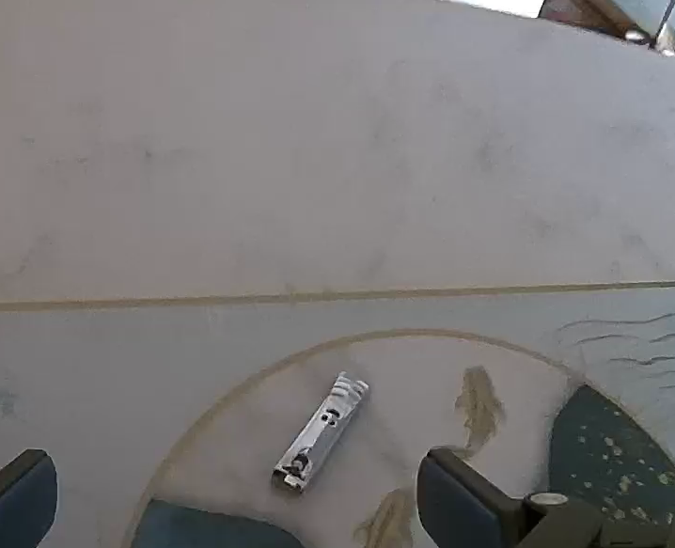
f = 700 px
What is the distance between the spot at pixel <360, 478> and the spot at pixel <454, 327>, measured point to point (millimeters)?
Answer:
~88 mm
What is the distance between the spot at pixel <607, 21> and the spot at pixel <463, 401>, measured point to point (millimeters)?
Answer:
~2834 mm
What is the distance between the spot at pixel <617, 247> and the spot at pixel <649, 331>, measured point to point (millimeters)?
Answer:
~57 mm
Can you tell me which is farther away, the spot at pixel <649, 331> or the spot at pixel <607, 21>?
Answer:
My answer is the spot at pixel <607, 21>.
Depth estimate for the spot at pixel <454, 327>, please. I need it in millimeters.
Answer:
Depth: 303 mm.
what is distance of the spot at pixel <617, 247> to the camera
I need it in millimeters.
Answer:
The spot at pixel <617, 247> sits about 372 mm away.
Estimate the distance from the camera to the spot at pixel <463, 401>. I need it in millimeters.
Answer:
That's 278 mm.
From where this photo was taken, how far away is the spot at pixel <360, 478> (millimeters)?
Answer:
It's roughly 243 mm from the lens.
